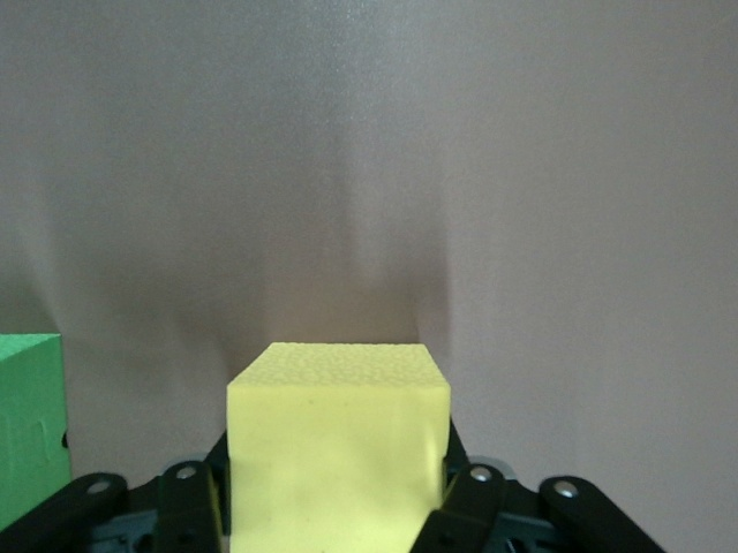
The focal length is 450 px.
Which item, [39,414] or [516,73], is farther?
[516,73]

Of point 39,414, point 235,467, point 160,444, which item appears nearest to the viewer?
point 235,467

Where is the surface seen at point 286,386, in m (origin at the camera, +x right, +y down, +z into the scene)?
(-0.023, 0.028, 0.120)

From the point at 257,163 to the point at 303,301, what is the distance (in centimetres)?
5.5

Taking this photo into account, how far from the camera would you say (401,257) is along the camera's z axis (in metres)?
0.177

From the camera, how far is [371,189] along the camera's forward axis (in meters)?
0.172

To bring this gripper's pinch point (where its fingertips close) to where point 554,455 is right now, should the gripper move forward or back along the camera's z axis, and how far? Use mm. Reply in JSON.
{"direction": "forward", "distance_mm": 31}

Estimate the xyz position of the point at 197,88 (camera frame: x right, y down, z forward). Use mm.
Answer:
(-63, -70, 160)

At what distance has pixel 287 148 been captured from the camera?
0.166 m

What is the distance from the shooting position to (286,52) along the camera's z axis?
0.532 feet

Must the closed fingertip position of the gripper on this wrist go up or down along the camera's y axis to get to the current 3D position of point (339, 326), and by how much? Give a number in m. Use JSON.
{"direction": "up", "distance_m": 0.044}

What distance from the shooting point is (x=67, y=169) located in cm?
15.7

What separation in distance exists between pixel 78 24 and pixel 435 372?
6.61 inches

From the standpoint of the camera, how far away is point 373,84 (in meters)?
0.167

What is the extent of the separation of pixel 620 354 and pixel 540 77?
12.2cm

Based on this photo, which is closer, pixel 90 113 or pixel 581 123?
pixel 90 113

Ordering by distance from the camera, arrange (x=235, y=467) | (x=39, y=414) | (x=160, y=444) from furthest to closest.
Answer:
1. (x=160, y=444)
2. (x=39, y=414)
3. (x=235, y=467)

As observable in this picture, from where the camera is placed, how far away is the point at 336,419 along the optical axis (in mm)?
121

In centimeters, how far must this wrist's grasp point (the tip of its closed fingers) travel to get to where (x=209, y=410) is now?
5.6

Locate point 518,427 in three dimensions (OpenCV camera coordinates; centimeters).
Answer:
(6.3, 6.3, 19.2)

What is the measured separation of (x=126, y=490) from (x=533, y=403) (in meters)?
0.153

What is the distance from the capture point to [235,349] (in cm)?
17.3

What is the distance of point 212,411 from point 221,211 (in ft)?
0.256

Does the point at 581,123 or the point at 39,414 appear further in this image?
the point at 581,123

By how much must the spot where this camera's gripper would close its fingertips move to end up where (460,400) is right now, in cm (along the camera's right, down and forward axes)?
(4.7, -1.2, 2.3)

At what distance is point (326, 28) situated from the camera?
0.163 meters
